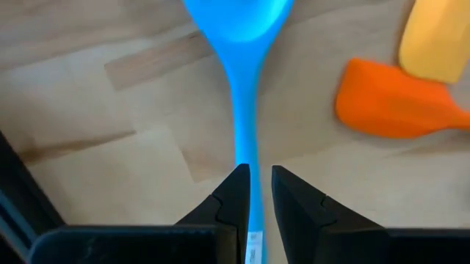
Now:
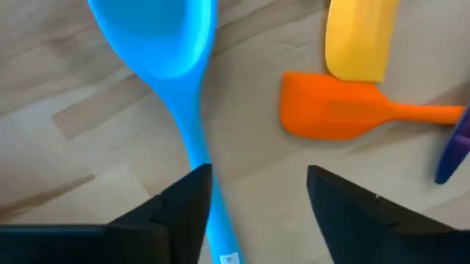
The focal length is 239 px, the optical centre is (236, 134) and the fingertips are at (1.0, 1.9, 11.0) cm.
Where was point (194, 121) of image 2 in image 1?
[249, 92]
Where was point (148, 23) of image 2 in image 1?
out of view
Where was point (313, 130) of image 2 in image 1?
[367, 124]
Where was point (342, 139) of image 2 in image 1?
[395, 138]
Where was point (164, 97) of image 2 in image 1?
[225, 60]
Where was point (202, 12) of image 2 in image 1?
out of view
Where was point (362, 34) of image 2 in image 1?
[448, 30]
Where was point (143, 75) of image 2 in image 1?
[209, 35]
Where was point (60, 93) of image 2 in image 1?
[117, 42]
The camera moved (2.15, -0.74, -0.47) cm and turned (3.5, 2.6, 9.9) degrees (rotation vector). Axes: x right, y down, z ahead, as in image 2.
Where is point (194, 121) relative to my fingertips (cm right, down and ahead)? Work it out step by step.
Match in image 1: (249, 92)
Lens distortion: small
Without the rotation = (249, 92) rotated by (-3.5, -2.6, -9.9) degrees = (232, 106)
Shift in x = 232 - 194 = 38 px
Pixels from centre = 232 - 236 = -4 px
Depth = (focal length · move right - pixels from centre · move ahead) / shift = (239 · 2.15 - (-4) · (-0.47)) / 38 = (513.85 - 1.88) / 38 = 511.97 / 38 = 13.5 cm
Right of the camera = (x - centre x) · depth / focal length = (194 - 236) · 13.5 / 239 = -2.4 cm
Down from the camera = (y - centre y) · depth / focal length = (121 - 134) · 13.5 / 239 = -0.7 cm
From the fingertips = (right, down, depth) - fingertips = (-2.4, -0.7, 13.5) - (1.0, 1.9, 11.0) = (-3.4, -2.6, 2.5) cm
Is that point where the fingertips would close? no
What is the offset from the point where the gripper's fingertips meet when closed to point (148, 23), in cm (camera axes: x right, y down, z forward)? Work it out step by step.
Match in image 1: out of view, so can't triangulate
Estimated depth ≈ 11.8 cm
Right of the camera = (x - centre x) · depth / focal length = (148 - 236) · 11.8 / 239 = -4.3 cm
Down from the camera = (y - centre y) · depth / focal length = (23 - 134) · 11.8 / 239 = -5.5 cm
From the fingertips = (right, down, depth) - fingertips = (-4.3, -5.5, 11.8) - (1.0, 1.9, 11.0) = (-5.3, -7.4, 0.8) cm
Is that point where the fingertips would close? no
